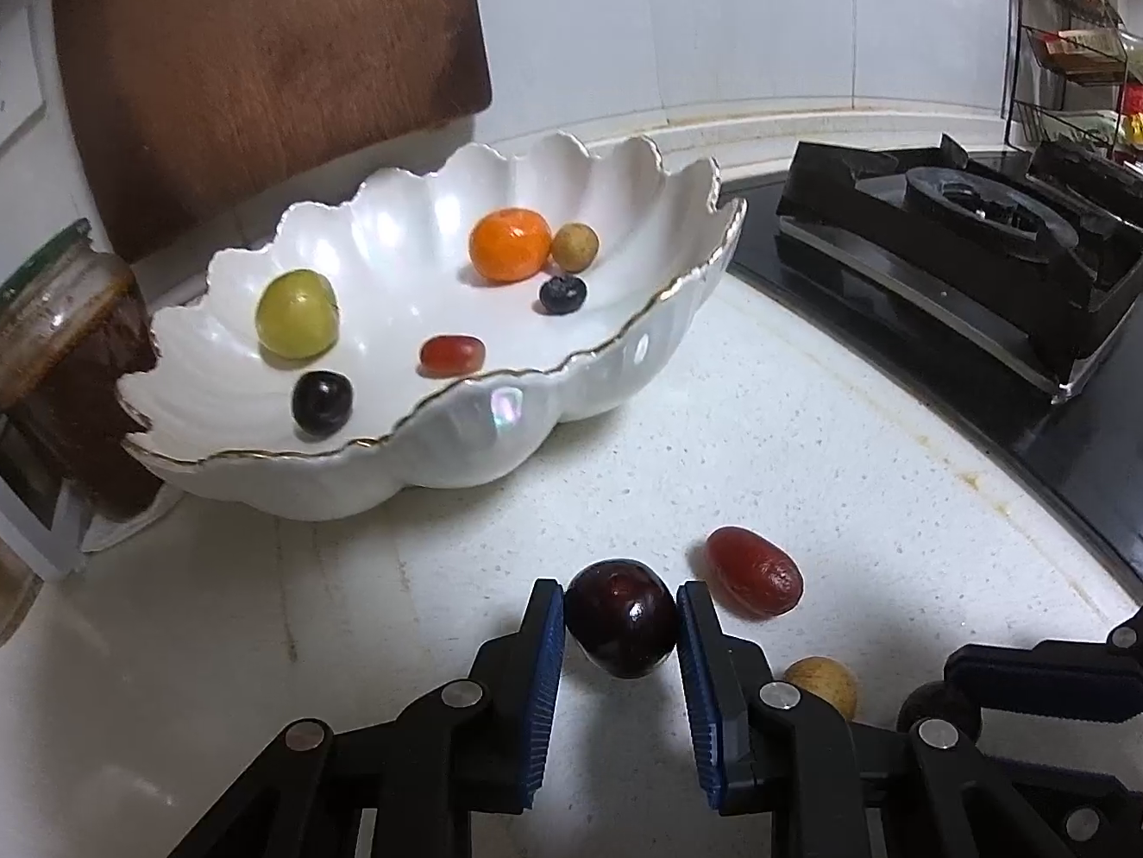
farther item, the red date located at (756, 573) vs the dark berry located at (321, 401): dark berry
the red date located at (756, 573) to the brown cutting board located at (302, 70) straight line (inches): 14
